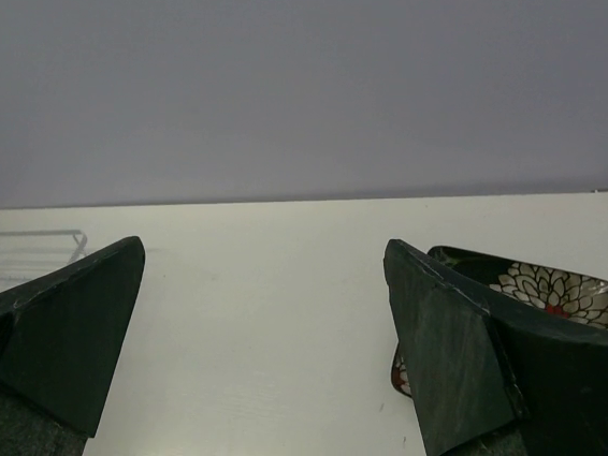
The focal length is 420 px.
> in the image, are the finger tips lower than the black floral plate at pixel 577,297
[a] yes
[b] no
b
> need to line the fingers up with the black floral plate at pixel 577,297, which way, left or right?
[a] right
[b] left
a
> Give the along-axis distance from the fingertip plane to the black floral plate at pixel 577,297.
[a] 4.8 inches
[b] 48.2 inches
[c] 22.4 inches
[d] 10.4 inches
a
